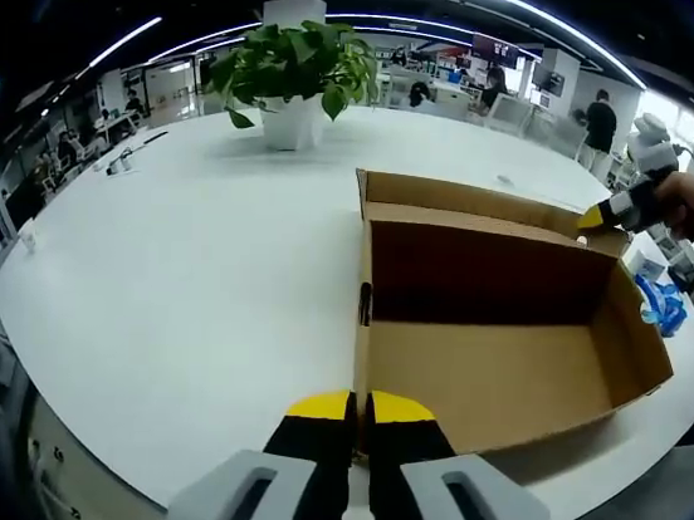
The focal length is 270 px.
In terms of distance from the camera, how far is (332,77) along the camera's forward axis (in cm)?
43.0

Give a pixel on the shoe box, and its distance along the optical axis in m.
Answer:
(488, 319), 0.221 m

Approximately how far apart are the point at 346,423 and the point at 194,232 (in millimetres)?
341

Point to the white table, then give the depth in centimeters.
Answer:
[174,269], 27.7 centimeters

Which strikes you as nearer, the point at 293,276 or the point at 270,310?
the point at 270,310

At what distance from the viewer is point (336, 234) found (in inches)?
12.81

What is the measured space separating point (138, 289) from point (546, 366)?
45.1 cm

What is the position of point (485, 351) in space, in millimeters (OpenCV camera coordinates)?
(119, 78, 197)

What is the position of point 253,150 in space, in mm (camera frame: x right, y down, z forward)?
(-220, -256, 553)

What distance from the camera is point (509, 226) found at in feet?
0.982

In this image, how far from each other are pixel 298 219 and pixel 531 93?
3.721 meters

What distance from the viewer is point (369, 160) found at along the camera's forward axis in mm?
505

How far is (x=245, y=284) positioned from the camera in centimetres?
26.4

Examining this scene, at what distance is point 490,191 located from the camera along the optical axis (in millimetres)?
312

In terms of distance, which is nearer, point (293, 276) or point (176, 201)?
point (293, 276)

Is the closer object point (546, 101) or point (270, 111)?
point (270, 111)

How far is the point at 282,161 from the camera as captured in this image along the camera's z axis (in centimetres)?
49.5

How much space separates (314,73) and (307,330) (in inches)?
17.34

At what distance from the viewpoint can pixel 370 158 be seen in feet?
1.671
